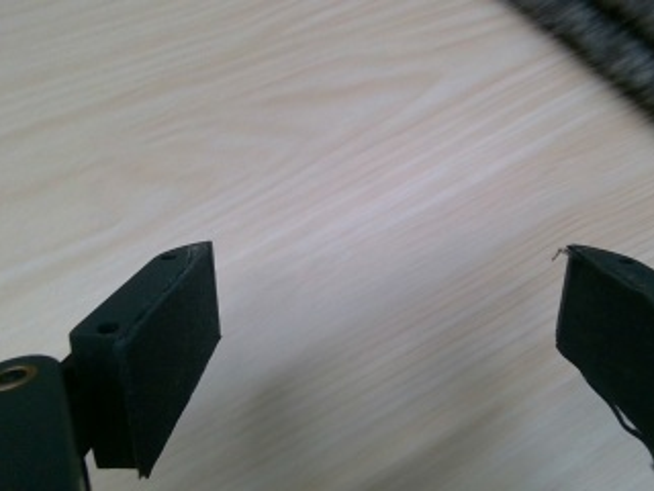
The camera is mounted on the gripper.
The camera depth at the point at 119,344 is 6.5 cm.
Taking depth into account, the point at 268,399 and the point at 119,344 are 6.1 cm apart.
The actual distance between the point at 452,342 and the point at 336,91 is close to 10.6 cm.
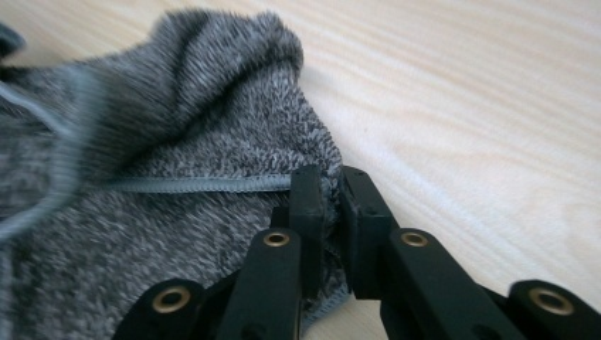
The camera depth at the point at 535,163 is 14.0 cm.
Taking depth into account, the point at 30,251 and the point at 71,48 are 14.3 cm apart.
The actual distance between the point at 94,313 and the point at 542,206 is close to 17.8 cm.
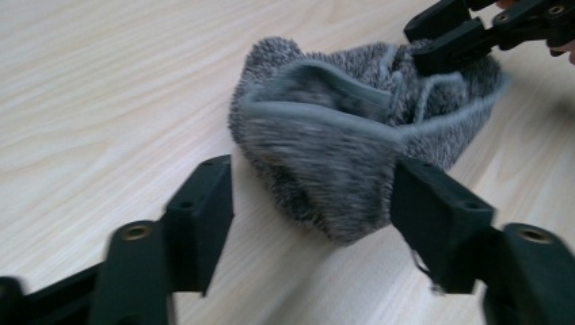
The camera depth at the point at 544,56 is 27.8 cm.
Taking depth into account, the point at 64,160 and the point at 105,12 are 13.3 cm apart.
The actual distance between the point at 60,50 and the point at 80,257 is close to 14.5 cm.
